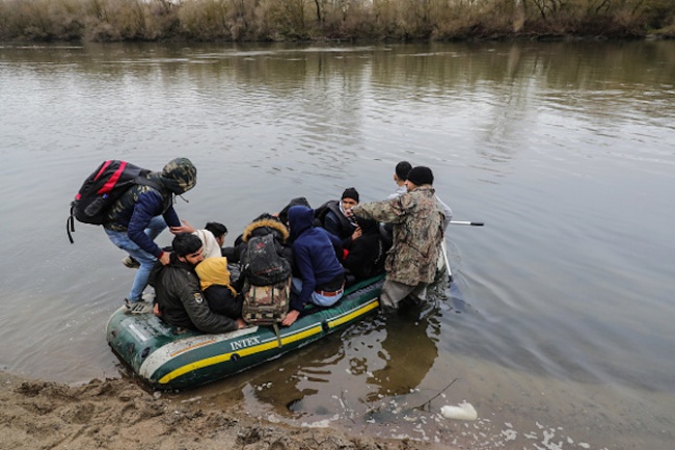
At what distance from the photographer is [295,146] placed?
12.8 metres

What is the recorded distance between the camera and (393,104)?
58.9 ft

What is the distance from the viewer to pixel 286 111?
1683 centimetres

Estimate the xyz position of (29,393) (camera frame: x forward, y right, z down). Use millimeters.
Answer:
(3984, -2622, 1432)

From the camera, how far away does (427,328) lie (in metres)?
5.54

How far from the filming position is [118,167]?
14.9 feet

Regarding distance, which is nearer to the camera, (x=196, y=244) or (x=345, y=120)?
(x=196, y=244)

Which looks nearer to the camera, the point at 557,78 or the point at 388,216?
the point at 388,216

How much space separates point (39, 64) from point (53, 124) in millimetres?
20668

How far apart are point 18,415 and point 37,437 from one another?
0.39m

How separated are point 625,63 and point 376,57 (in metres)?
15.7

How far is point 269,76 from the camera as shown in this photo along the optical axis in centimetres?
2550

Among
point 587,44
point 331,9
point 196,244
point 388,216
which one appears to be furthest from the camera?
point 331,9

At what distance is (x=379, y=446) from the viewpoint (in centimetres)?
373

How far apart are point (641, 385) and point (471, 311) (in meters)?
1.88

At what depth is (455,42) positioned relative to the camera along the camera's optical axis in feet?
152

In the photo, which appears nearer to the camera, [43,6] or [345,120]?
[345,120]

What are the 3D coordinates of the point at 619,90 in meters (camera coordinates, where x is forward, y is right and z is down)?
(19.06, 11.49, -5.46)

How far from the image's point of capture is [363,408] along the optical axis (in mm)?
4273

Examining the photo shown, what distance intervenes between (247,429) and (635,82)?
76.6 ft

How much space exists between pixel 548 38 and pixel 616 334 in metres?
46.1

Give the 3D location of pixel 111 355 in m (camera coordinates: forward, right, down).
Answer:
(4.82, -2.33, 1.35)

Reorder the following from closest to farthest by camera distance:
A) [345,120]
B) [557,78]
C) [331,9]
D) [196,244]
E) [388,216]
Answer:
[196,244] → [388,216] → [345,120] → [557,78] → [331,9]
